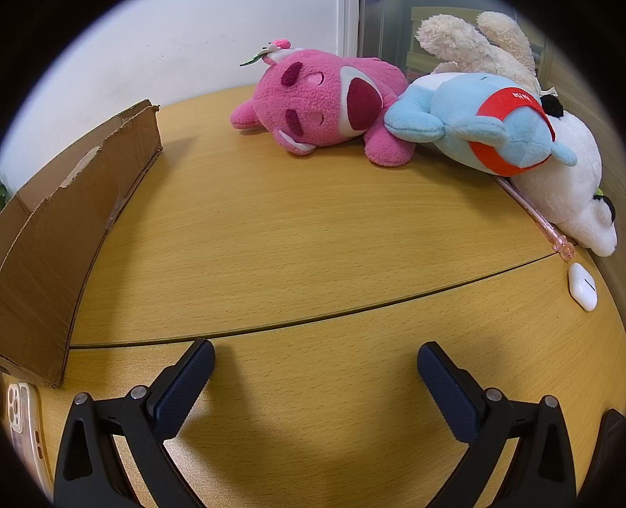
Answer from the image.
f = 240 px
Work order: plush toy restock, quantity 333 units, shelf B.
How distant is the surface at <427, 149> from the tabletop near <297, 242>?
219mm.
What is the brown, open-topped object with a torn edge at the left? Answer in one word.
Box
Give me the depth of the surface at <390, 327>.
115mm.
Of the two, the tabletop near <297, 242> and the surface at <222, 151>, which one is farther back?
The surface at <222, 151>.
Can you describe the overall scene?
A wooden table is seen through a wide-angle lens, with two dark gripper fingers reaching in from the bottom. Several plush toys are piled at the far right side, and a brown box stands on the left. A phone and a few other small items lie near the table's edges.
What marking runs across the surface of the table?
A thin dark seam runs across the wood-grain surface.
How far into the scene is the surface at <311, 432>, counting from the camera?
85mm.
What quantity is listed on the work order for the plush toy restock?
333 units
